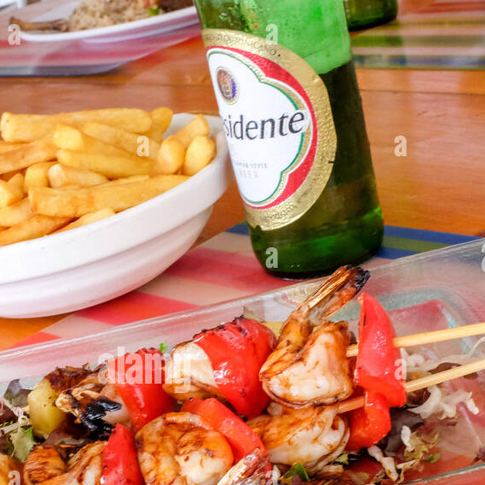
[INFO] line length the white oval bowl at pixel (x=70, y=251) to the french fries at pixel (x=40, y=178): 0.049 metres
